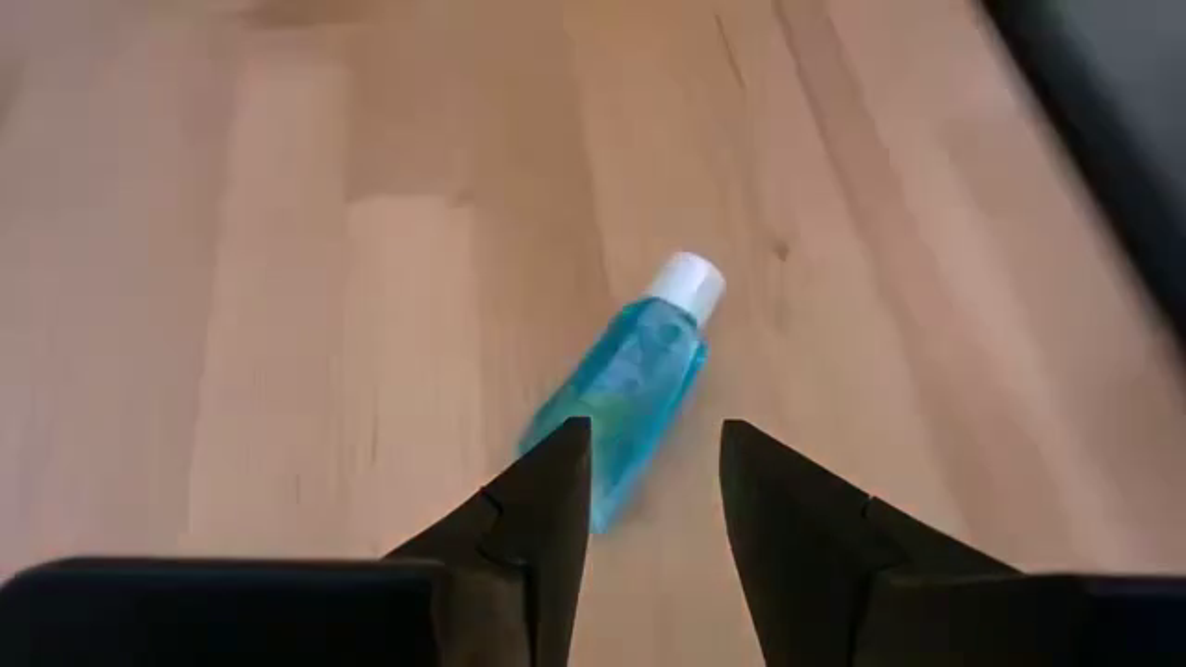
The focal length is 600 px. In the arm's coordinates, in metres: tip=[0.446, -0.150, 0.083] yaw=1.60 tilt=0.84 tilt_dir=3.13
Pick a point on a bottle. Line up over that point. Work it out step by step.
Bottle: at (630, 378)
Going straight down, the gripper lands at: (622, 534)
Offset right in the picture ≈ 0.001 m
Offset up in the picture ≈ 0.042 m
Picture right, in the arm's axes = (cos(yaw), sin(yaw)) = (cos(1.60), sin(1.60)) = (-0.029, 1.000)
Picture up, in the arm's axes = (-sin(yaw), cos(yaw)) = (-1.000, -0.029)
Move = offset right × picture right + offset up × picture up = 0.001 × (-0.029, 1.000) + 0.042 × (-1.000, -0.029) = (-0.042, 0.000) m
Goal = tip + move = (0.446, -0.150) + (-0.042, 0.000) = (0.404, -0.150) m
Length of the move = √((-0.042)² + 0.000²) = 0.042 m
Lined up before the move (within 0.02 m)? 0.042 ≥ 0.02, so no
